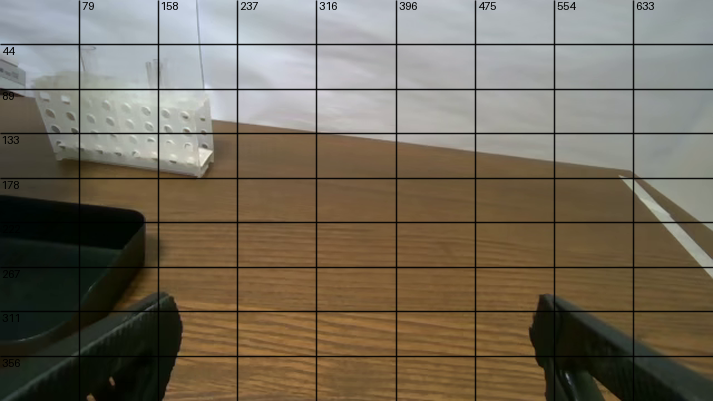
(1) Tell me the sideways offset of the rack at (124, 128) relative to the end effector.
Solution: left by 27.3cm
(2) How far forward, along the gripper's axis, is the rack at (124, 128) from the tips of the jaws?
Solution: approx. 33.3cm
